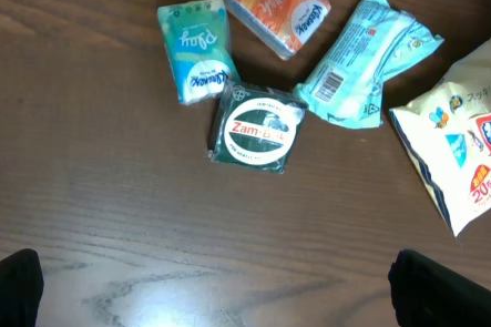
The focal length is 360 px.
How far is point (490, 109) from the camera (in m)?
0.295
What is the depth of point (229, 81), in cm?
27.5
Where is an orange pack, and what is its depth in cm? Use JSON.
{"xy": [282, 10], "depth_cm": 28.3}
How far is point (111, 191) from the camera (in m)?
0.299
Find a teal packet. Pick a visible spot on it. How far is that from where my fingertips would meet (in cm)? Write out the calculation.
Where the fingertips would meet: at (211, 271), depth ~ 9.5 cm
Teal packet: at (385, 42), depth ~ 28.9 cm
Forward = object depth - fingertip depth = 28.9 - 9.5 = 19.4 cm
Right of the fingertips ~ 13.9 cm
Down from the fingertips ~ -11.5 cm
Total distance = sqrt(forward**2 + right**2 + down**2) = sqrt(19.4**2 + 13.9**2 + (-11.5)**2) = 26.5 cm
